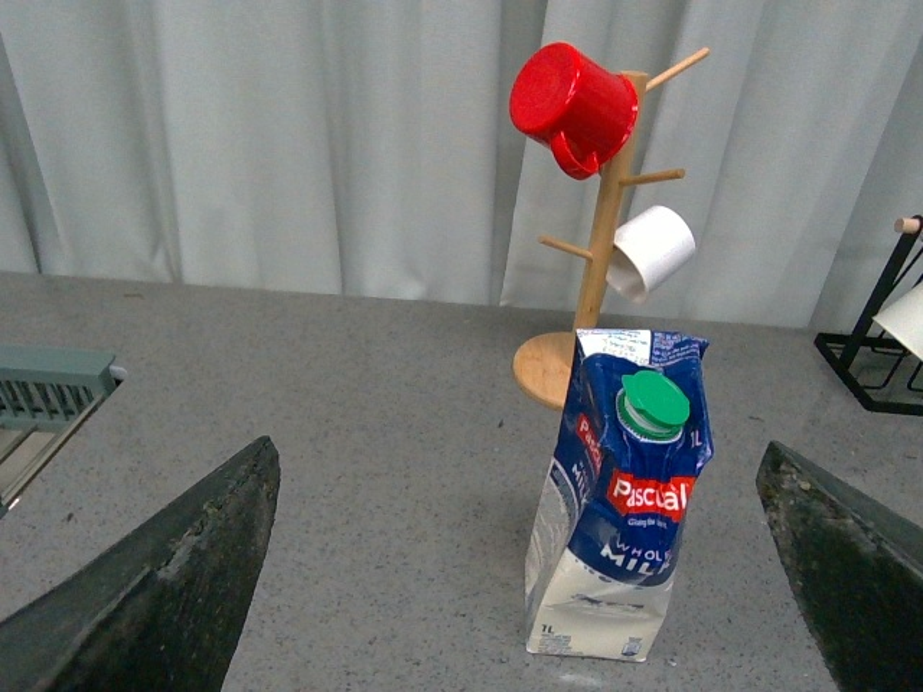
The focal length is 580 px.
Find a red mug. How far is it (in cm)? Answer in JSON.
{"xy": [573, 103], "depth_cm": 39.1}
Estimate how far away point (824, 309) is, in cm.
71.9
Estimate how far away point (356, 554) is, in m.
0.40
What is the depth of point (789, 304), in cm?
70.1
